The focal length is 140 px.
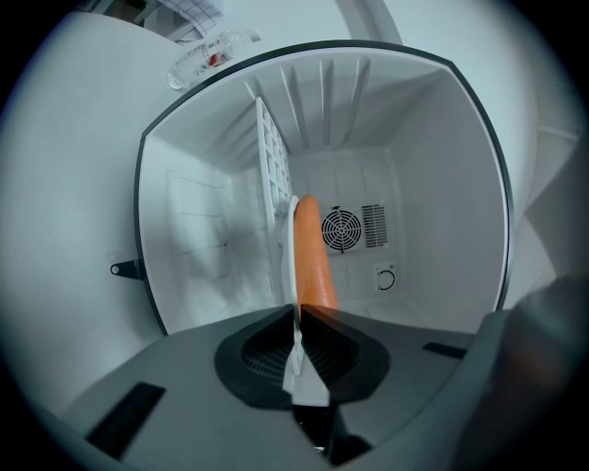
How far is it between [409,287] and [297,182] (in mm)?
323

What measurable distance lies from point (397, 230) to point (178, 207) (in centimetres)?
40.4

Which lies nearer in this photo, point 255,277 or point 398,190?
point 398,190

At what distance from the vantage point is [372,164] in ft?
0.82

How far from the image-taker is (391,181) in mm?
247

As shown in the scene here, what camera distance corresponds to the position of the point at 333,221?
0.27 m

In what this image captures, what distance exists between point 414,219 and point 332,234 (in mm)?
160

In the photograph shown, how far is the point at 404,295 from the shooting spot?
0.795 feet

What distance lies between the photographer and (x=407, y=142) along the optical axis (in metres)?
0.17

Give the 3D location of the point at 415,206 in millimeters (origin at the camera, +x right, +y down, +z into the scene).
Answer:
(215, -52, 200)

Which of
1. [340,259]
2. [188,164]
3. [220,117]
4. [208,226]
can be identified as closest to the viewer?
[220,117]

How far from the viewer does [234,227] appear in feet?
1.00

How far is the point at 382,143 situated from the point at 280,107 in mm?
218

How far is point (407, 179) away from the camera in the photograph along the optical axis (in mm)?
206

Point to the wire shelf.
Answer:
[271, 176]

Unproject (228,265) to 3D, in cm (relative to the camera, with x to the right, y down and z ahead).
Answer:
(-14.1, 6.4, 27.8)

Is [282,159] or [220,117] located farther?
[282,159]

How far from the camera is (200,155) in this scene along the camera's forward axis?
0.614 ft

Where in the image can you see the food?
[313, 258]
